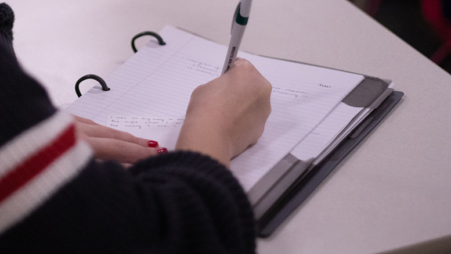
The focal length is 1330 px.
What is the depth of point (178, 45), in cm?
133.2
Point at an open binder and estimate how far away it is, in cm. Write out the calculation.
Position in the image: (288, 133)
Edges: (82, 79), (360, 139)
Span in the image = √((360 - 82)² + (139 - 79)²) = 284 px
Physical span ≈ 26.0 cm
Depth = focal length · physical span / span in the image = 1330 · 26.0 / 284 = 121.8 cm
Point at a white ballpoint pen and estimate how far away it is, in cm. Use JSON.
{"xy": [238, 29], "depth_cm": 118.8}
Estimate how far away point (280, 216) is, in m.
1.099
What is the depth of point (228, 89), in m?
1.165
